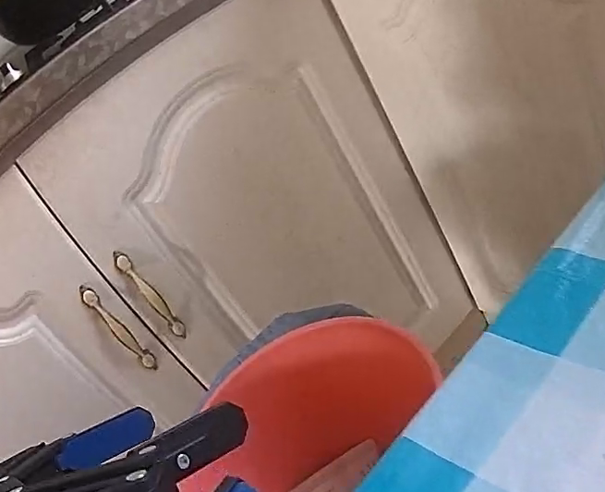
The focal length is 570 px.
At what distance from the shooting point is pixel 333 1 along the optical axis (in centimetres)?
67.8

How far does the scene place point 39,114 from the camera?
52.1 centimetres

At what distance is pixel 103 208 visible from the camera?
59.6 cm

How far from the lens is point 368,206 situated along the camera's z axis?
786 mm

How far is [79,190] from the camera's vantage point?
0.577 m

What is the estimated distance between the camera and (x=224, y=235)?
0.680 metres

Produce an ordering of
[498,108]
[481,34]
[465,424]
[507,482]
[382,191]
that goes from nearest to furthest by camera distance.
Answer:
[507,482], [465,424], [481,34], [498,108], [382,191]

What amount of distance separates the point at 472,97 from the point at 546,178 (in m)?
0.127

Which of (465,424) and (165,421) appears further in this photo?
(165,421)

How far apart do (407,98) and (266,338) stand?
0.374 m

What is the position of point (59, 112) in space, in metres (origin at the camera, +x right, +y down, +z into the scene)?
(-0.259, -0.141, 0.545)

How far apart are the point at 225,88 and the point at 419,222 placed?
0.363 meters

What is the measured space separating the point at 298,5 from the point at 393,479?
0.616 meters

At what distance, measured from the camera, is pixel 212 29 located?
0.622m

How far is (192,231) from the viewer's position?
655 millimetres

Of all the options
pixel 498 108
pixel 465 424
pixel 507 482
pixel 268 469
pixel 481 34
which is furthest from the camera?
pixel 498 108

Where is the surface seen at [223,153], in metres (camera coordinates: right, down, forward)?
(-0.095, -0.108, 0.660)

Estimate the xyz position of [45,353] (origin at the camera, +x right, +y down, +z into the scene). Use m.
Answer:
(-0.291, 0.104, 0.579)

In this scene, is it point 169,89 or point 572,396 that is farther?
point 169,89

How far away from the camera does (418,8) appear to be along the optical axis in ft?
1.914

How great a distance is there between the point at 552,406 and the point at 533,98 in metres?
0.446

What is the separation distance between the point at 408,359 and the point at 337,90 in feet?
1.474

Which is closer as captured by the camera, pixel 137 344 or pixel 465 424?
pixel 465 424
